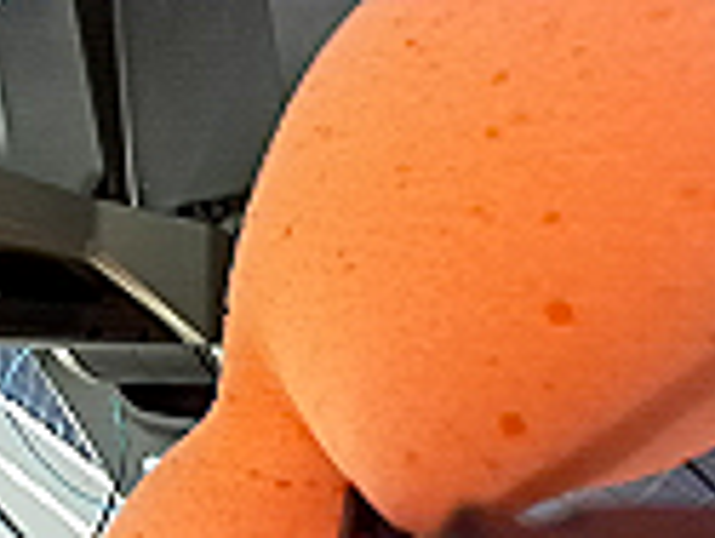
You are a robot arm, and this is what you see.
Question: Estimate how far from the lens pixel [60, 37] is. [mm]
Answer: 433 mm

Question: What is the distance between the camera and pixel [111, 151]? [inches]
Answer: 17.7 in

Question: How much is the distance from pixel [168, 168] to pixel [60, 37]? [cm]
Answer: 15.5 cm

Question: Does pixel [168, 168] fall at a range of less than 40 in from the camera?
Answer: yes

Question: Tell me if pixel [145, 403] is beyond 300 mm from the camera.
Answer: yes

